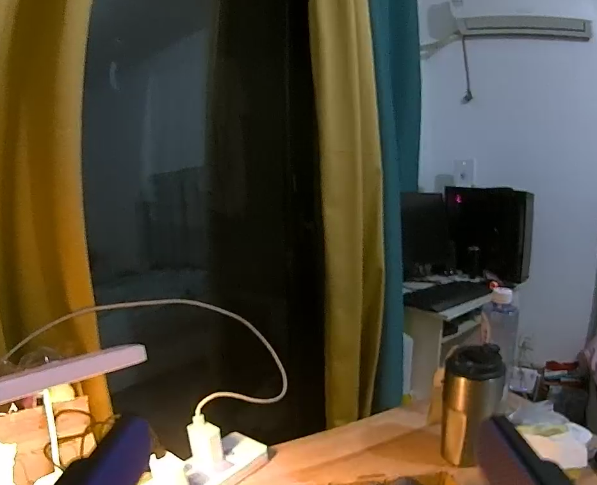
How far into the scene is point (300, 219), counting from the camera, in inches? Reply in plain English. Point (300, 219) appears at a camera distance of 45 inches.
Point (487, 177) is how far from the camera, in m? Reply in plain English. From the viewpoint of this photo, point (487, 177) is 1.95 meters away.
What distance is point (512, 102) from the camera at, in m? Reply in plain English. The distance between the lens and point (512, 102) is 1.83 meters.
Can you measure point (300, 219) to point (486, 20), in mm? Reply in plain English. The direct distance between point (300, 219) and point (486, 20) works out to 1693 millimeters.
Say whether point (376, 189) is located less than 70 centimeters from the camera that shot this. no
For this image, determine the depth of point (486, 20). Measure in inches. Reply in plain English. From the viewpoint of this photo, point (486, 20) is 69 inches away.
